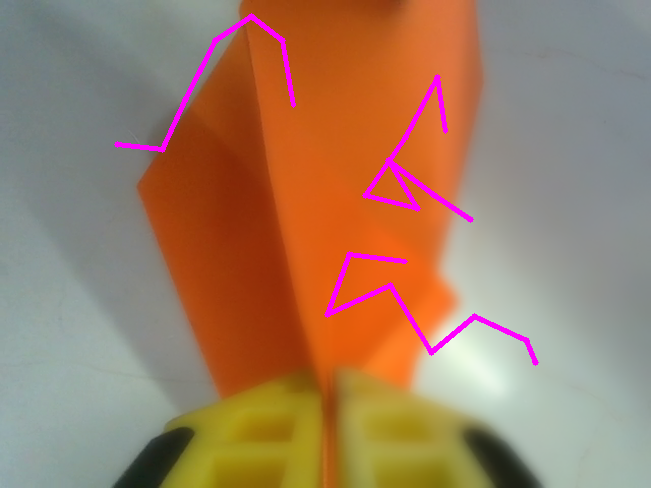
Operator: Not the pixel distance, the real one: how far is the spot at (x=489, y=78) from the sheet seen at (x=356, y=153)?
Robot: 3.3 in
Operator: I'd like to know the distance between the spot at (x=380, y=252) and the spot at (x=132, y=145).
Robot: 3.3 in
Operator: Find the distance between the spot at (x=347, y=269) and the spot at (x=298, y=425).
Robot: 2.6 in
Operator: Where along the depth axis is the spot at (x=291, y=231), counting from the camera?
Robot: 4.9 in
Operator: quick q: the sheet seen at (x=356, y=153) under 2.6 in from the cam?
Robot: nope
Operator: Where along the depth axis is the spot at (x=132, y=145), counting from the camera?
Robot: 4.8 in
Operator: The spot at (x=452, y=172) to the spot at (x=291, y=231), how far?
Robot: 2.7 in
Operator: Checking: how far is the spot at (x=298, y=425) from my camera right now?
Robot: 2.6 in
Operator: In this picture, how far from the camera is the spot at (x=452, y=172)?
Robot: 5.9 in
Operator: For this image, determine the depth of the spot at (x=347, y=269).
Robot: 5.0 in
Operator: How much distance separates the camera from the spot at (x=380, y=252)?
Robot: 5.2 in
